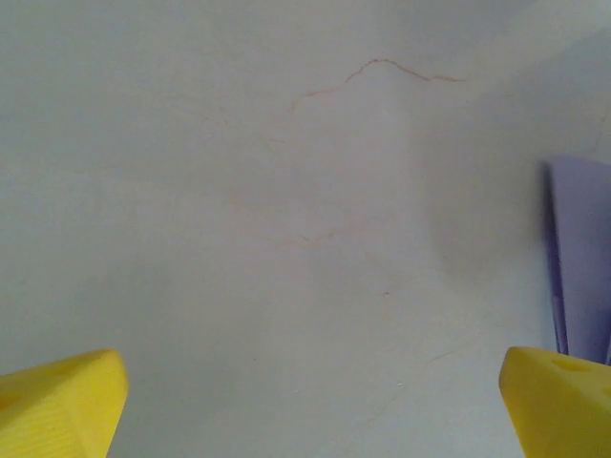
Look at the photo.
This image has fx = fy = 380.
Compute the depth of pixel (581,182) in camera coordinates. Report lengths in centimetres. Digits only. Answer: 27.4
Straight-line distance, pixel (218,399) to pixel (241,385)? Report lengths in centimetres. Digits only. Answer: 1.0
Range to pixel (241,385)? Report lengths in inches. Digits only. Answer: 6.1
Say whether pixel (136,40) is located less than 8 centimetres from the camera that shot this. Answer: no
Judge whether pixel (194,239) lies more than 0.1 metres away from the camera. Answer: yes
